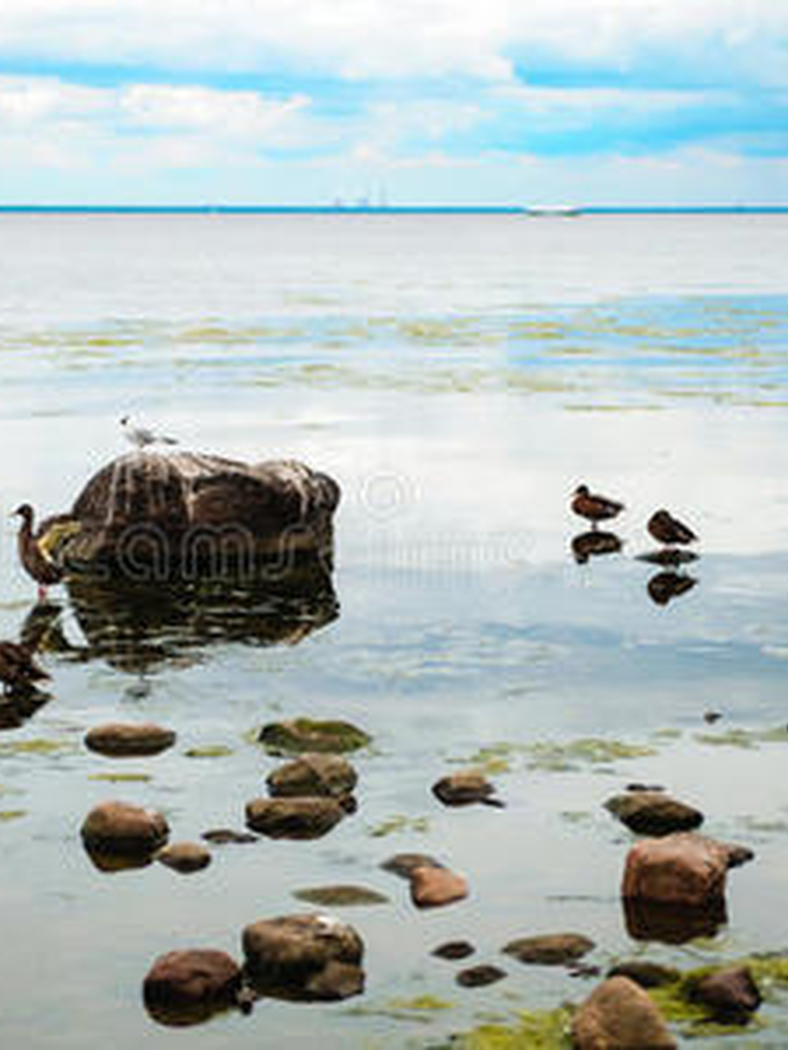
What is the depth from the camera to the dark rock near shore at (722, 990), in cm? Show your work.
Opposite edges: (683, 994), (762, 994)
Real size across the view: about 39.4 cm
Apparent size = 762 - 683 = 79 px
Focal length: about 1580 px
Distance = focal length * real size / apparent size = 1580 * 39.4 / 79 = 788.0 cm
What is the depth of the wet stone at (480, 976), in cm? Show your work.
Opposite edges: (455, 980), (505, 972)
Real size across the view: about 26.4 cm
Apparent size = sqrt((505 - 455)^2 + (980 - 972)^2) = 51 px
Distance = focal length * real size / apparent size = 1580 * 26.4 / 51 = 817.9 cm
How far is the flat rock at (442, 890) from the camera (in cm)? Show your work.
Opposite edges: (409, 887), (468, 887)
Real size across the view: about 34.9 cm
Apparent size = 468 - 409 = 59 px
Distance = focal length * real size / apparent size = 1580 * 34.9 / 59 = 934.6 cm
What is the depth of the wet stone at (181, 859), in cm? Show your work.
Opposite edges: (156, 858), (213, 858)
Real size across the view: about 35.3 cm
Apparent size = 213 - 156 = 57 px
Distance = focal length * real size / apparent size = 1580 * 35.3 / 57 = 978.5 cm
